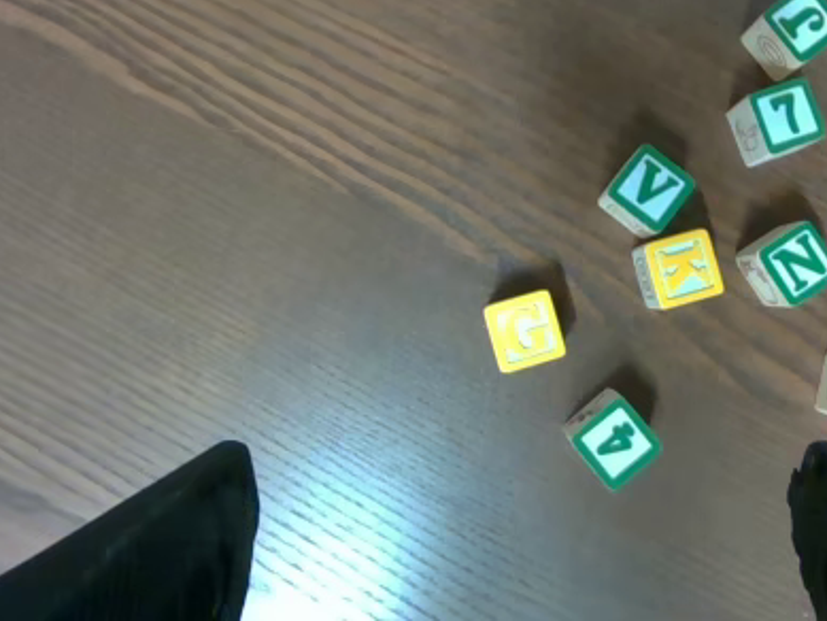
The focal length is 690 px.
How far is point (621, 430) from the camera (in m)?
0.30
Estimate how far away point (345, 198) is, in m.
0.34
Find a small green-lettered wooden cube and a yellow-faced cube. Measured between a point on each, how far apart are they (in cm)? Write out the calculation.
Small green-lettered wooden cube: pixel (611, 437), depth ≈ 30.0 cm
Yellow-faced cube: pixel (521, 326), depth ≈ 30.3 cm
Offset in the image plane ≈ 6.2 cm
Depth offset = 30.3 − 30.0 = 0.3 cm
Distance = √(offset in the image plane² + depth offset²) = √(6.2² + 0.3²) = 6.2 cm
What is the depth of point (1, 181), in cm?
33.0
